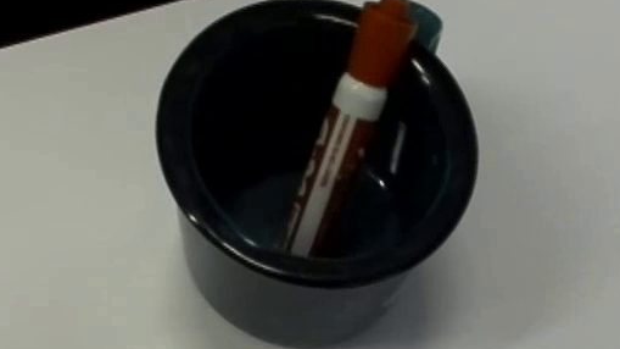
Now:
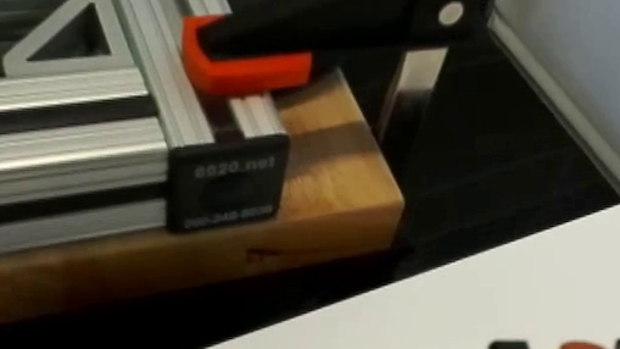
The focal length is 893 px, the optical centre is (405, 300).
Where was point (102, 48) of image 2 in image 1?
out of view
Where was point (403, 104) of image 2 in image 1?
out of view
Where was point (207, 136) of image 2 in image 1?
out of view
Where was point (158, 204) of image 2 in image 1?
out of view
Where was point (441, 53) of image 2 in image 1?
out of view
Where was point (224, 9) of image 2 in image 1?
out of view
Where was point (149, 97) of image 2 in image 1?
out of view
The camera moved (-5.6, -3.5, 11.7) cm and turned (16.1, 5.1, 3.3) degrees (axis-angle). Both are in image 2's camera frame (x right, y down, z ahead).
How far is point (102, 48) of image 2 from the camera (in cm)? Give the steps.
In image 1: out of view, so can't triangulate
Depth by eye ≈ 29.0 cm
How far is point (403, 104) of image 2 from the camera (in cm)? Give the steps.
In image 1: out of view, so can't triangulate
Depth by eye ≈ 34.0 cm
